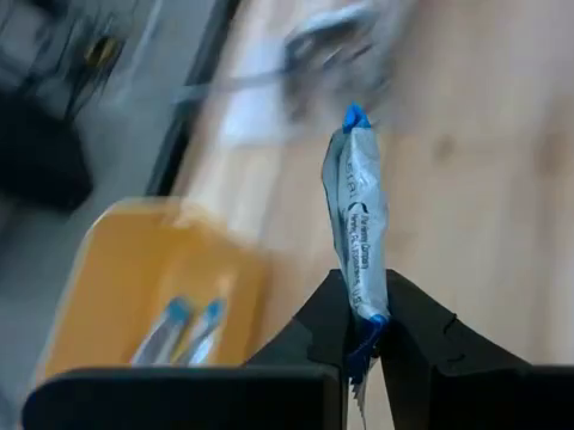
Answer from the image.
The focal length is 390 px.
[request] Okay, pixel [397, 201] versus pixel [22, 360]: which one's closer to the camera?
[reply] pixel [397, 201]
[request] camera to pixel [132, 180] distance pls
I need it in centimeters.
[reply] about 203 centimeters
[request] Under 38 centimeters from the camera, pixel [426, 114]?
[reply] yes
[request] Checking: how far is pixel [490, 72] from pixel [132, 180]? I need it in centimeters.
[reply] about 199 centimeters
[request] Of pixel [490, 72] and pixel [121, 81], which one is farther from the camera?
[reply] pixel [121, 81]
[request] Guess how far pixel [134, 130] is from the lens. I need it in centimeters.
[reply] about 218 centimeters
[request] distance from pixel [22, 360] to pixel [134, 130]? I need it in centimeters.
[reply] about 126 centimeters
